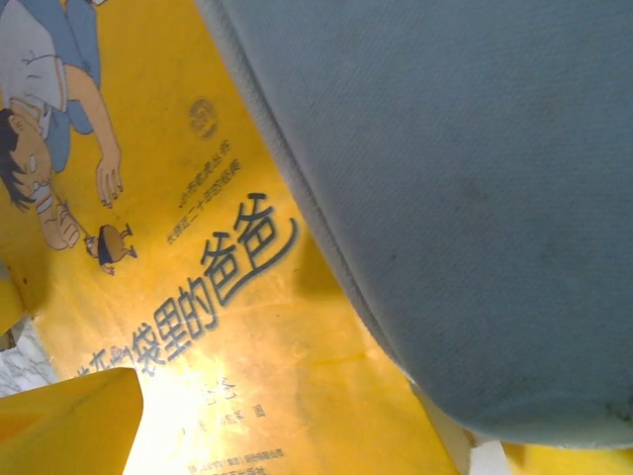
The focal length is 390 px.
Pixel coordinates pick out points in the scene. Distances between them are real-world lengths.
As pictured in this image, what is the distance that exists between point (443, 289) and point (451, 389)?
21mm

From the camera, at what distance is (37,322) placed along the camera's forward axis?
15.9 centimetres

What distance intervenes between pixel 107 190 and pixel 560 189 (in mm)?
119

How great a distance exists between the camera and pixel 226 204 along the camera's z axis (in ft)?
0.324

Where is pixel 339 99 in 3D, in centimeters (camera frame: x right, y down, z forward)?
(0.4, -2.6, 7.2)

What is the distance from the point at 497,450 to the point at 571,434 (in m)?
0.031

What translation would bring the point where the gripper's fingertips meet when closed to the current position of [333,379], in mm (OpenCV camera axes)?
(4, -1, 4)

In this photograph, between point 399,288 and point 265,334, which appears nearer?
point 399,288

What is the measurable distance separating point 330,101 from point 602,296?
5.8 cm

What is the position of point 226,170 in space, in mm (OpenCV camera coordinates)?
(-22, -17, 96)

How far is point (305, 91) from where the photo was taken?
0.074 m

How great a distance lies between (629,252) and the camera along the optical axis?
62mm

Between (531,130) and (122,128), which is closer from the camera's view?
(531,130)

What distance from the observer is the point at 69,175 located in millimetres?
127

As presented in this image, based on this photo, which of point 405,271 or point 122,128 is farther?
point 122,128

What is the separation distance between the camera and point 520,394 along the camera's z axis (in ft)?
0.236

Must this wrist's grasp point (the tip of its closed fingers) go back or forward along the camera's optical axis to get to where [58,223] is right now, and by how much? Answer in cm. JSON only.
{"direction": "forward", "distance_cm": 4.2}

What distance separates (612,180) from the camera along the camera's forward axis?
0.061 meters

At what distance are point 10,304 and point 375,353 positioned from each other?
0.152 m

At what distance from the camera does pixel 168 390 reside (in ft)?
0.413

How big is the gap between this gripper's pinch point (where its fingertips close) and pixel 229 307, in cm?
3.3

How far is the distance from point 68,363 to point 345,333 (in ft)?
0.409

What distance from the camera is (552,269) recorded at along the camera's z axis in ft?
0.218

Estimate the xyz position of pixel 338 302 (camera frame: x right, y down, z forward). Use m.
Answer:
(0.005, 0.014, 0.091)

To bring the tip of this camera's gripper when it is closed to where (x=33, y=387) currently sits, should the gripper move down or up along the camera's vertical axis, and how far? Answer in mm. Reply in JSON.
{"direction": "down", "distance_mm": 34}
